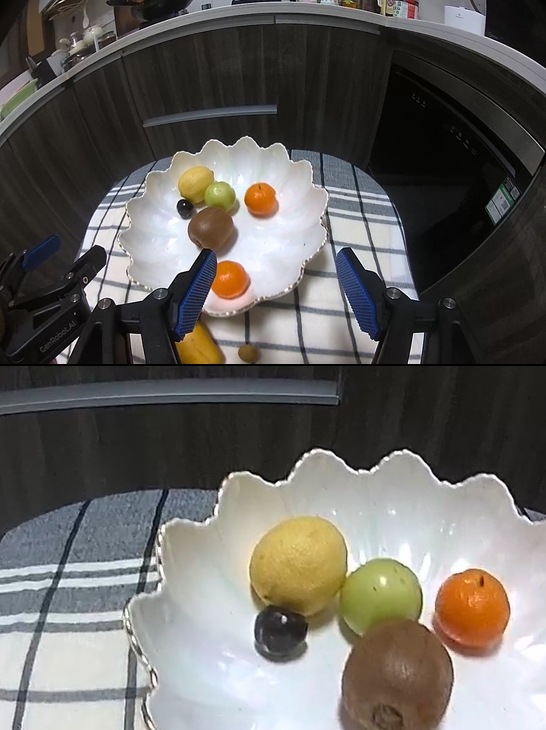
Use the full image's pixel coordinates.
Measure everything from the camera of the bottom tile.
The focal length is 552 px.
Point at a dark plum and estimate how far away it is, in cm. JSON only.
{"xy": [282, 633], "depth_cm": 29.6}
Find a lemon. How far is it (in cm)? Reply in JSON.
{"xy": [300, 564], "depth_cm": 29.5}
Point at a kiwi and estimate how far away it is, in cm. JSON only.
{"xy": [398, 681], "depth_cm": 24.1}
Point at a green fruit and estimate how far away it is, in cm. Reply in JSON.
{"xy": [380, 597], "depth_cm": 28.5}
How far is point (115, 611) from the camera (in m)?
0.349
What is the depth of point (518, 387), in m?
0.705
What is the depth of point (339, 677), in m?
0.298
